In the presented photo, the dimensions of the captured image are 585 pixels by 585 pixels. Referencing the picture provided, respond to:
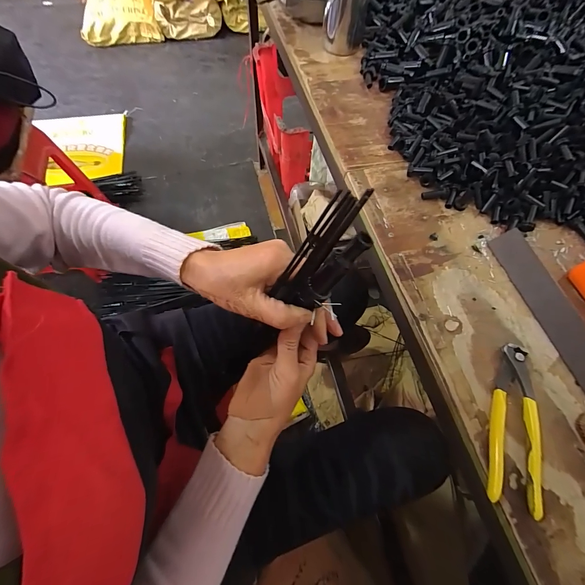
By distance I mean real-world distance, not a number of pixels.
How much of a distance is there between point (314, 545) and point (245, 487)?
21.91 inches

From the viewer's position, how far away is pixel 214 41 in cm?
184.5

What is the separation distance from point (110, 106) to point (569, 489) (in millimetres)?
2106

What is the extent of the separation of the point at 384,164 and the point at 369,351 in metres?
0.71

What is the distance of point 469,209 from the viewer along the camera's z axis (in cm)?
45.2

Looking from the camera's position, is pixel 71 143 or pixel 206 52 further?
pixel 206 52

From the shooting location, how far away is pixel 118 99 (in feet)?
5.29

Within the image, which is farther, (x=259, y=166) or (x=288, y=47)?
(x=259, y=166)

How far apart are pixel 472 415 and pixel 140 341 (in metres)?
0.43

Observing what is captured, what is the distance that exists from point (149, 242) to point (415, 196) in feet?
1.25

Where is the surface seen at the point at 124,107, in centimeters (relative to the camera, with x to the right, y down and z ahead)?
(-87.9, -96.9, 157.7)

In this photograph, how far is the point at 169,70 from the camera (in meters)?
1.74

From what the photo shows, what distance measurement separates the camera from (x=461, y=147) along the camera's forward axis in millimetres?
462

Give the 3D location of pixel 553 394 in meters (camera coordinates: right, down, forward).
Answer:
(0.294, 0.114, 0.339)

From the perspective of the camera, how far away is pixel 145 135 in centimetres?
151.1

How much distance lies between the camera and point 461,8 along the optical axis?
25.06 inches

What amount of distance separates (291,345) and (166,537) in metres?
0.21

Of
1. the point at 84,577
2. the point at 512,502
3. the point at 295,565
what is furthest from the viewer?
the point at 295,565

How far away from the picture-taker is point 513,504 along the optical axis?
0.946ft

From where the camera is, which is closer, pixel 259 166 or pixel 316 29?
pixel 316 29

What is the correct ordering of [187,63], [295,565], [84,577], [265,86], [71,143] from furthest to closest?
[187,63]
[71,143]
[265,86]
[295,565]
[84,577]

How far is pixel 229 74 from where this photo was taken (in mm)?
1780

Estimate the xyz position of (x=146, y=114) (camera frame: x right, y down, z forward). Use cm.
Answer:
(-75.8, -92.5, 156.8)
